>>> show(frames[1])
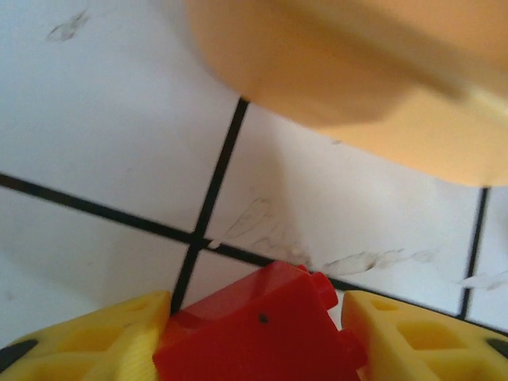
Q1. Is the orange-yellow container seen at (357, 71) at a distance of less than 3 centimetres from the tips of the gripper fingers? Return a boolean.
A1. False

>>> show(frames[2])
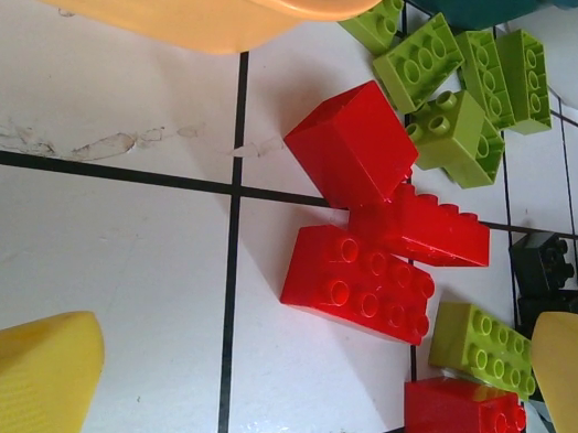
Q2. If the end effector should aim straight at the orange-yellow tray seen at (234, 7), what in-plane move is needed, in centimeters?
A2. 2.2 left, 6.1 up

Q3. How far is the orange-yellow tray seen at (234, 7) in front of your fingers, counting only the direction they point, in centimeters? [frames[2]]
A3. 5.5

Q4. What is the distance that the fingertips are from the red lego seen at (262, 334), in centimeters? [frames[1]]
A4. 2.5

